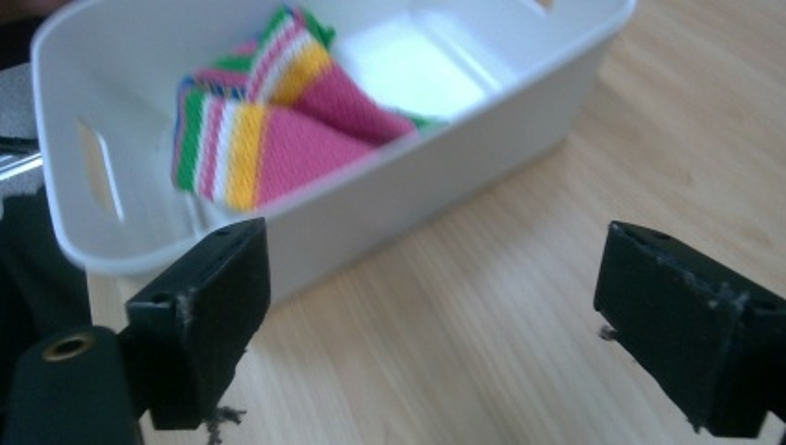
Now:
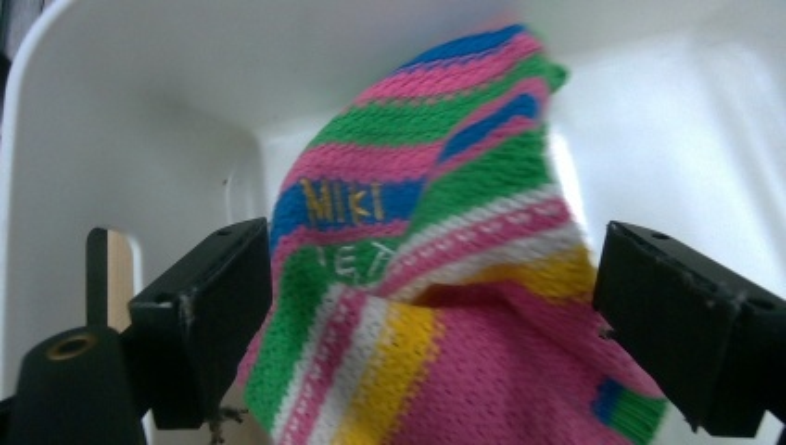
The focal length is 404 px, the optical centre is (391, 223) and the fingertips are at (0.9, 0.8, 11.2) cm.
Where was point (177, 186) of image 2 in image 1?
[127, 137]
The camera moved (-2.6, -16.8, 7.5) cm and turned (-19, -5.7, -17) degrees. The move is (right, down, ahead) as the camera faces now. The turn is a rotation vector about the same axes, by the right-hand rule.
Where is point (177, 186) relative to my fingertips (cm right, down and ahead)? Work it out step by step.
In image 1: (127, 137)
Lens distortion: small
Without the rotation = (127, 137) rotated by (19, 5.7, 17) degrees = (203, -89)
Parallax in y = -89 - 186 = -275 px
Pixels from centre = -89 - 223 = -312 px
Depth = (focal length * move down - pixels from centre * move ahead) / parallax = (404 * (-16.8) - (-312) * 7.5) / (-275) = (-6787.2 - (-2340)) / (-275) = -4447.2 / (-275) = 16.2 cm
Right of the camera = (x - centre x) * depth / focal length = (177 - 391) * 16.2 / 404 = -8.6 cm
Down from the camera = (y - centre y) * depth / focal length = (186 - 223) * 16.2 / 404 = -1.5 cm
Offset = (right, down, depth) - fingertips = (-8.6, -1.5, 16.2) - (0.9, 0.8, 11.2) = (-9.5, -2.3, 5.0) cm
Between the fingers? no
